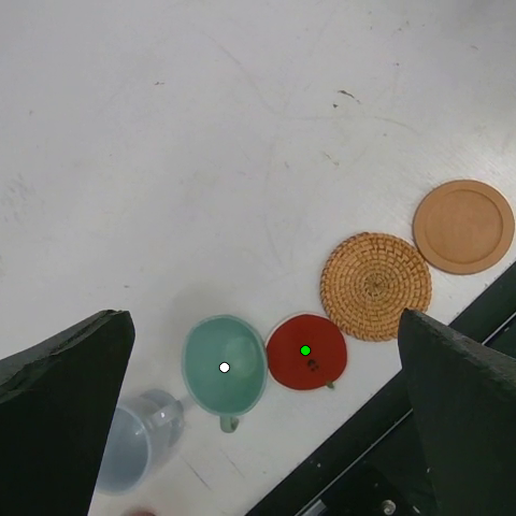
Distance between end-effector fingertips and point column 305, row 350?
about 34.4 centimeters
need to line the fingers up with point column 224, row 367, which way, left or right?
left
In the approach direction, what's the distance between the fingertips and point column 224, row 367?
about 15.0 centimeters
